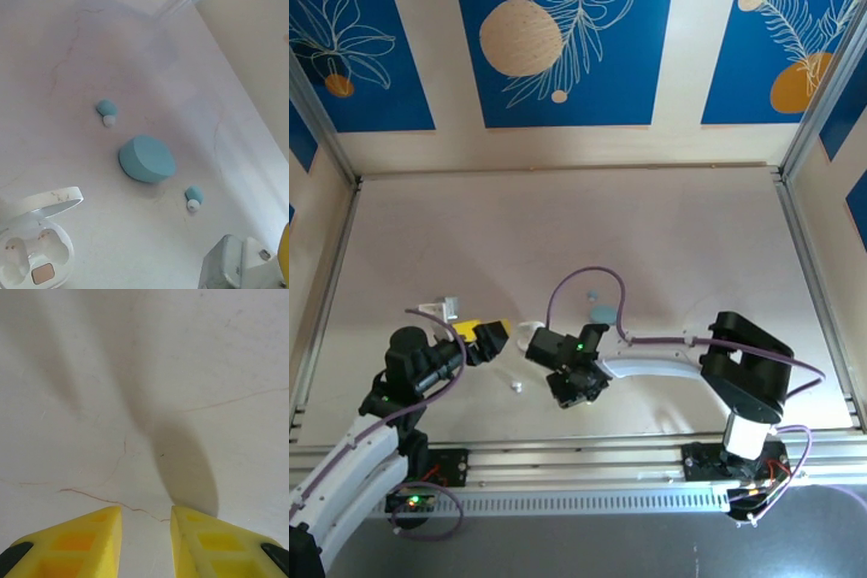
distance left right from fingers to the white oval charging case at [27, 261]? In millimetres, please. A rough figure will do.

left: 42

Robot self-check: advance 33 mm in gripper direction; still short of the white oval charging case at [27, 261]? Return a boolean.

true

